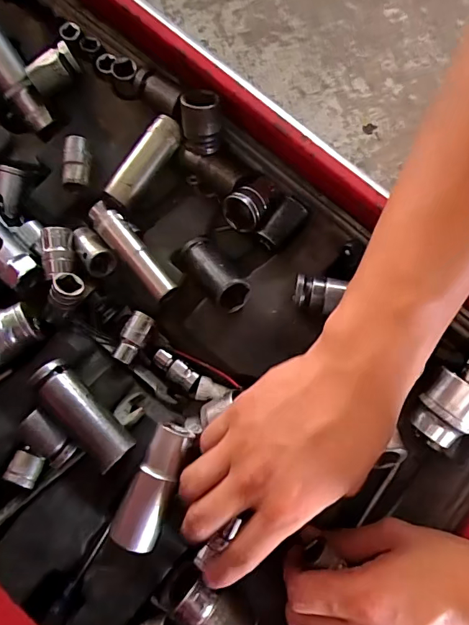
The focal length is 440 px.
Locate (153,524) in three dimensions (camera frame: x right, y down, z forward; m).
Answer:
(-0.052, 0.136, 0.281)

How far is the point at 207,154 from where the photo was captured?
0.34m

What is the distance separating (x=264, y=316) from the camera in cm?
32.6

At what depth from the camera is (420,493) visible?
12.01 inches

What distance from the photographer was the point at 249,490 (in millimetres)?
236

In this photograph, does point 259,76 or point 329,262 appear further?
point 259,76

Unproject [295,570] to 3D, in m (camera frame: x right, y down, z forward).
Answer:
(0.036, 0.151, 0.257)

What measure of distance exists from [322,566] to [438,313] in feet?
0.53

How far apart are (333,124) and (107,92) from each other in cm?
86.7

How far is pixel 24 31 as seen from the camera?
370 millimetres

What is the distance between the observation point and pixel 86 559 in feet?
0.97

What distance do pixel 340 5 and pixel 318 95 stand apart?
0.27m

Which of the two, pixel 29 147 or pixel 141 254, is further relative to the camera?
pixel 29 147

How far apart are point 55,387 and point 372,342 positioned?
201mm

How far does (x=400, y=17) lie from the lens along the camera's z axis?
1186mm

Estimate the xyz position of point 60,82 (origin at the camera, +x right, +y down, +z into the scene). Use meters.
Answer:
(-0.135, -0.179, 0.342)

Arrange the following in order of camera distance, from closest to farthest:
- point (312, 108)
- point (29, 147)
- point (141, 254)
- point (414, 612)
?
point (414, 612) < point (141, 254) < point (29, 147) < point (312, 108)

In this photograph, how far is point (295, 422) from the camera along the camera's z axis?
0.24 meters

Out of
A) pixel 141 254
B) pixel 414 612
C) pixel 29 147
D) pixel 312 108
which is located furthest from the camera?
pixel 312 108

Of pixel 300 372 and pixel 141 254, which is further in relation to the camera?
pixel 141 254

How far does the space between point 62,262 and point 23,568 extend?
0.679 feet

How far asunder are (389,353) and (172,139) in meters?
0.23

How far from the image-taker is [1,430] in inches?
12.05
